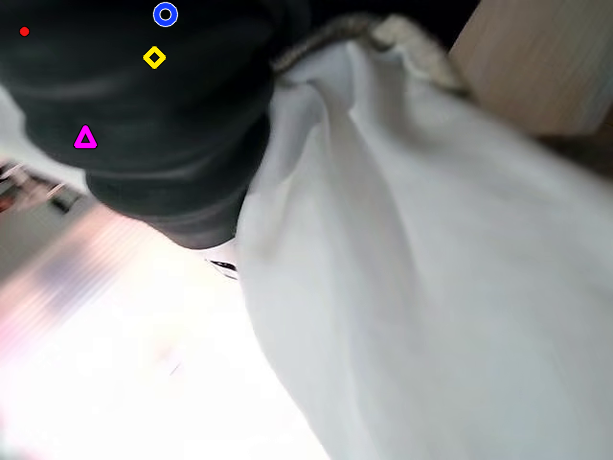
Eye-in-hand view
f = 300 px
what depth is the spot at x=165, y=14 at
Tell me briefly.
Looks like 3.6 in.

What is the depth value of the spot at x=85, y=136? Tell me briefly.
It's about 4.5 in away.

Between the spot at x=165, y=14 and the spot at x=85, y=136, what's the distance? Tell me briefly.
Just about 2.1 in.

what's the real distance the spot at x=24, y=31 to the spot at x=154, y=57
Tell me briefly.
roughly 1.4 in

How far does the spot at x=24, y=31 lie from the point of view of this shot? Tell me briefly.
It's 3.3 in away.

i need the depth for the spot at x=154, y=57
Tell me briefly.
Its depth is about 3.8 in.

